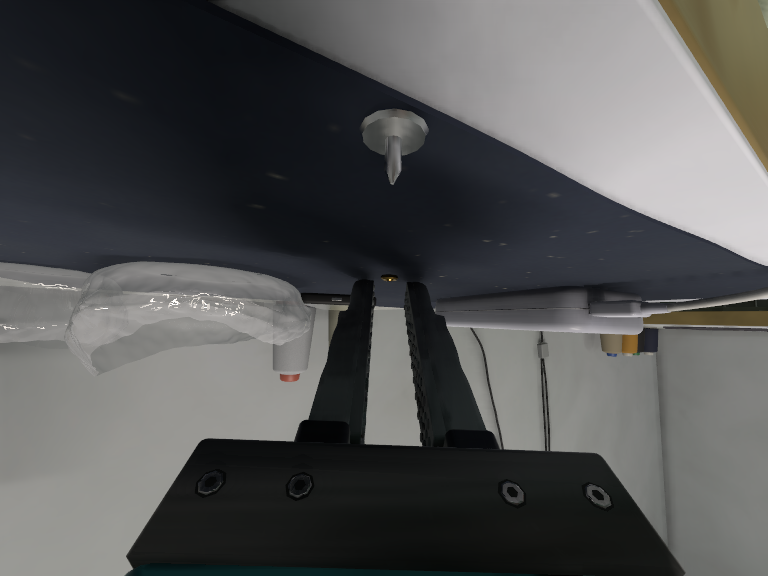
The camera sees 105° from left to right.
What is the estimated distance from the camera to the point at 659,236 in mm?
79

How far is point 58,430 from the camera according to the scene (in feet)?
1.386

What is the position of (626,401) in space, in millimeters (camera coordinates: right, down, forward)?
(1113, 521, 1356)

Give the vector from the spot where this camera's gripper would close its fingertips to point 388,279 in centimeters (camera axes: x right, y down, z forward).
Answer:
(-0.1, -0.8, -0.8)

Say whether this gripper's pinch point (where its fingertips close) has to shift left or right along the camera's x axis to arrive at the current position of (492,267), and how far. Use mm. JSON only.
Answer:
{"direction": "right", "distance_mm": 44}

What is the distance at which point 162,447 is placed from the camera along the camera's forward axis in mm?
481

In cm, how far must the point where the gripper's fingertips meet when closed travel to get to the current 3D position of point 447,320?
12.0

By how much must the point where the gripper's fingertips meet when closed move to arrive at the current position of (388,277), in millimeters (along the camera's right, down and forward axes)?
(-1, -9, -10)

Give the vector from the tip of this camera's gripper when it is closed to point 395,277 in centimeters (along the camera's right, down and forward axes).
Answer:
(0.3, -0.9, -0.9)

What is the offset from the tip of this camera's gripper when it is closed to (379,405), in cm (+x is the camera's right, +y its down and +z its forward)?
(-1.4, 27.2, 52.5)

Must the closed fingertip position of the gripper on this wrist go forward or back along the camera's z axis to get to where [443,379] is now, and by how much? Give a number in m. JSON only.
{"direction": "back", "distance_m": 0.077}

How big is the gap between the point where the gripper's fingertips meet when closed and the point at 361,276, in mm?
19

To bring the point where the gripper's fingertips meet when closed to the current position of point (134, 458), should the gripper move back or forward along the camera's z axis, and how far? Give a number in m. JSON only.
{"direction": "forward", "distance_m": 0.294}

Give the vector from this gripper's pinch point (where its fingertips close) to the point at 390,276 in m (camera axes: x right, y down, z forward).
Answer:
(0.000, -0.010, -0.010)

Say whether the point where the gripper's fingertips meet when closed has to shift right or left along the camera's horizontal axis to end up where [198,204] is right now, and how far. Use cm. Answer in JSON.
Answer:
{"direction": "left", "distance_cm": 4.7}

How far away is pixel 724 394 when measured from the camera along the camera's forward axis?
1359 mm

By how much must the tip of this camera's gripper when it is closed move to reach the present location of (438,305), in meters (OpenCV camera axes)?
(0.050, 0.013, 0.119)
